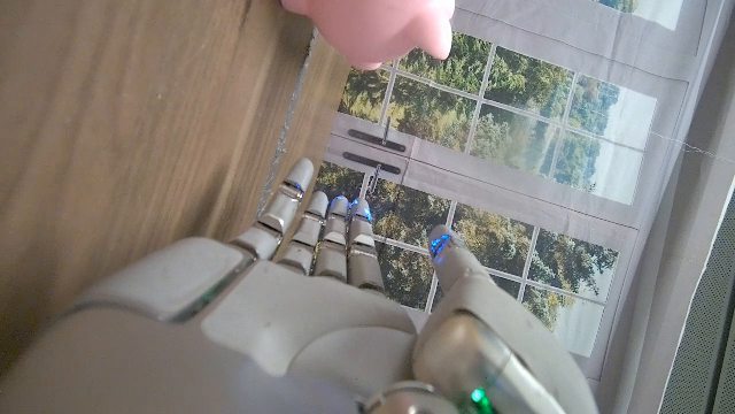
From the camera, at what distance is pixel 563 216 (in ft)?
1.859

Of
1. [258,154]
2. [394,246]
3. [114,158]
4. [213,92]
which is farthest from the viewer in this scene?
[394,246]

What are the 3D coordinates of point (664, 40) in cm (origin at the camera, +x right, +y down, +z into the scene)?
(64.8, -35.9, 57.1)

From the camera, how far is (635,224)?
0.575 meters

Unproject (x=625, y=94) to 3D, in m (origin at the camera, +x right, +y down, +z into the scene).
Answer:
(0.561, -0.248, 0.569)

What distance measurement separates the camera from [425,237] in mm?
546

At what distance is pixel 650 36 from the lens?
0.570m

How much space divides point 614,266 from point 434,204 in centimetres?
42.9

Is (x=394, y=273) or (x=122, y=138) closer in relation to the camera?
(x=122, y=138)

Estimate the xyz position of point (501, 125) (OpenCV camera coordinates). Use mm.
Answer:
(280, -180, 555)

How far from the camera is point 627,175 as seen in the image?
22.54 inches

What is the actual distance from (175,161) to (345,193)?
0.402 metres

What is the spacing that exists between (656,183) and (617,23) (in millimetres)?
338

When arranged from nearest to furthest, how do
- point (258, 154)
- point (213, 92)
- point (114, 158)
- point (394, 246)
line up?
point (114, 158)
point (213, 92)
point (258, 154)
point (394, 246)

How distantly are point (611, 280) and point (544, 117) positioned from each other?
366 millimetres

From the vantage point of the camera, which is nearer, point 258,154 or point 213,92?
point 213,92

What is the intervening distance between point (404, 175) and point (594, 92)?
454 millimetres

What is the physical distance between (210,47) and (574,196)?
687 millimetres

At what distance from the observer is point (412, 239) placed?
54.4 cm

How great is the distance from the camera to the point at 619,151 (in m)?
0.571

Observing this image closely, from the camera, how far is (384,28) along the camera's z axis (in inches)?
6.97

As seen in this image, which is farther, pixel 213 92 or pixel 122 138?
pixel 213 92

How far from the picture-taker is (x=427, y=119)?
1.792 ft
